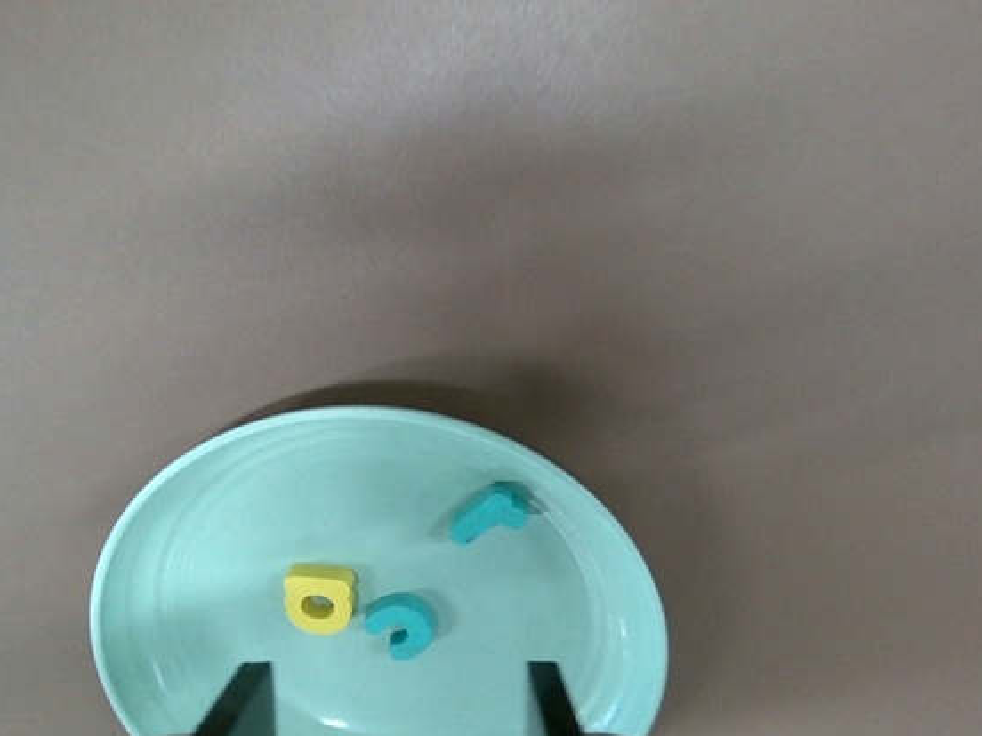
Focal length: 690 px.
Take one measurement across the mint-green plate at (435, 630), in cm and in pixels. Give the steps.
Real size ≈ 19.3 cm
Endpoints: (91, 630), (664, 630)
Apparent size = 664 - 91 = 573 px
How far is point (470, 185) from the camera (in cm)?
19.7
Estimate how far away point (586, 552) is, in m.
0.230
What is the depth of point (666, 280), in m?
0.206
